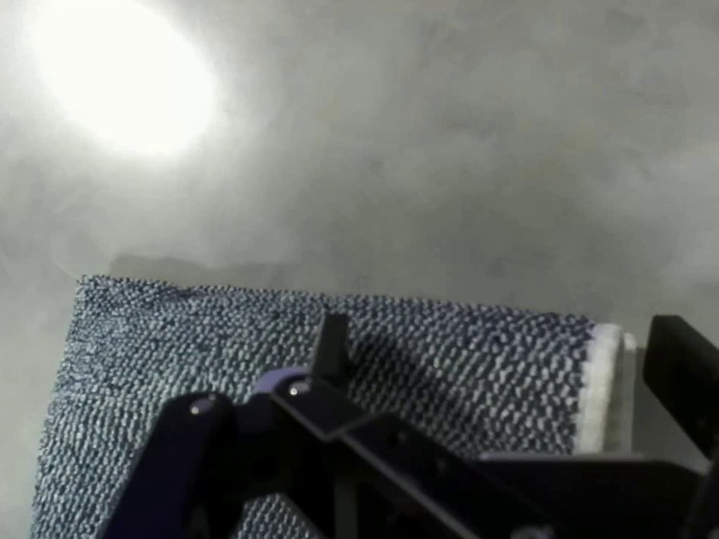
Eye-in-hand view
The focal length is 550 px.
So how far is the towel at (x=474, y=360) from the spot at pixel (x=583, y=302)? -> 62 mm
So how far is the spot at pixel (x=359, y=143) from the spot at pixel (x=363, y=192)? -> 21 mm
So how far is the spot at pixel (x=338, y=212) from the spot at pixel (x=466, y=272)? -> 59 mm
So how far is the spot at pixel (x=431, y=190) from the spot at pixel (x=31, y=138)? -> 205 mm
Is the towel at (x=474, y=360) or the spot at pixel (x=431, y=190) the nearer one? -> the towel at (x=474, y=360)
